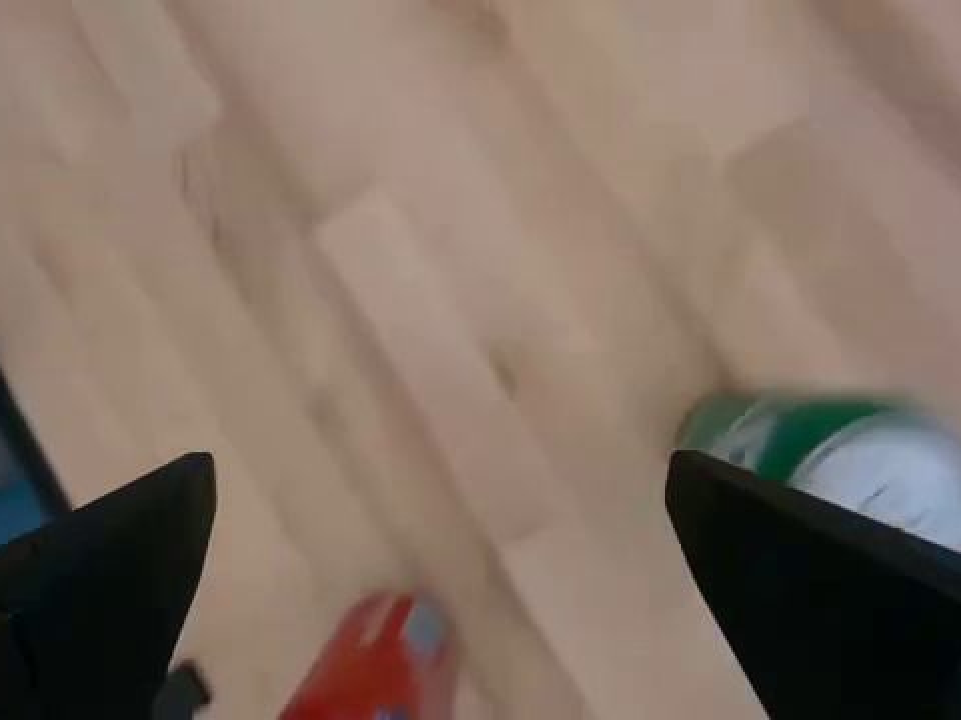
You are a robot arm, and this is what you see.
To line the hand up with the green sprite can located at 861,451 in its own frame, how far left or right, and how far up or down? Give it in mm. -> Go 123 mm to the right and 31 mm down.
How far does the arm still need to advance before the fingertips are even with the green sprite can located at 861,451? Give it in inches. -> That'd be 2.6 in.
